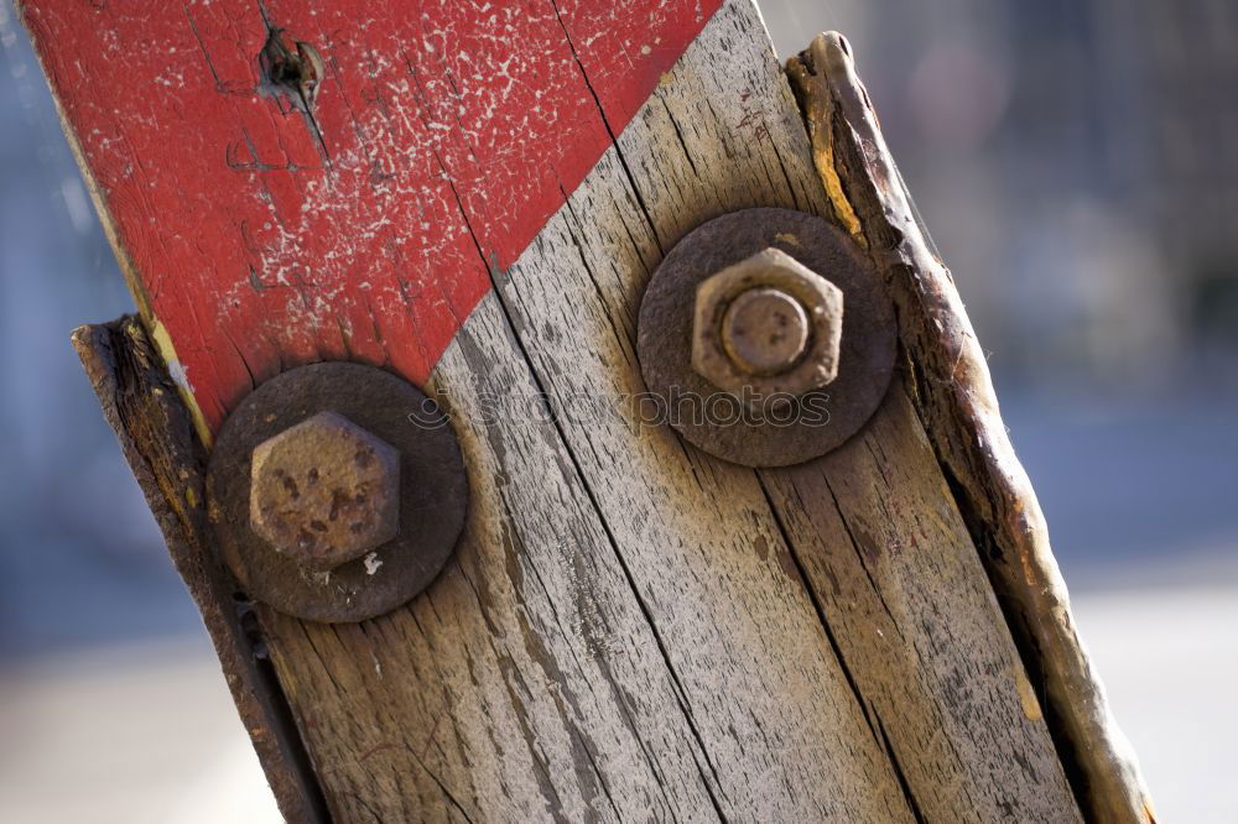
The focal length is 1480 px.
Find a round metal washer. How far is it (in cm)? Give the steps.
Pixel: (417, 491)
Endpoints: (296, 615), (390, 375)
Apparent size = sqrt((390 - 296)^2 + (615 - 375)^2) = 258 px
Real size: about 4.2 cm
Depth = focal length * real size / apparent size = 1480 * 4.2 / 258 = 24.1 cm
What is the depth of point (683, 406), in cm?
24.3
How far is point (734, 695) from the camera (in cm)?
24.6
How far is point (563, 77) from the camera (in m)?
0.244
